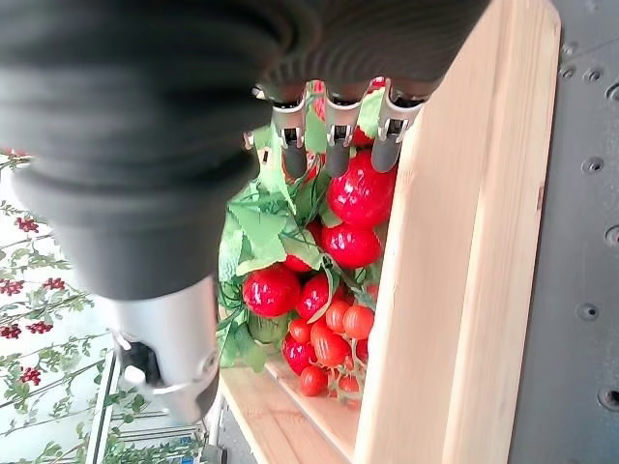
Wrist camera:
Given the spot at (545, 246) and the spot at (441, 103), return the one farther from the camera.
The spot at (545, 246)

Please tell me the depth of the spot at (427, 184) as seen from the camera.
13.8 centimeters

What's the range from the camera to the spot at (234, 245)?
24.9 centimeters

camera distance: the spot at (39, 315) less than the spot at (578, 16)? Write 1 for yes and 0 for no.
0

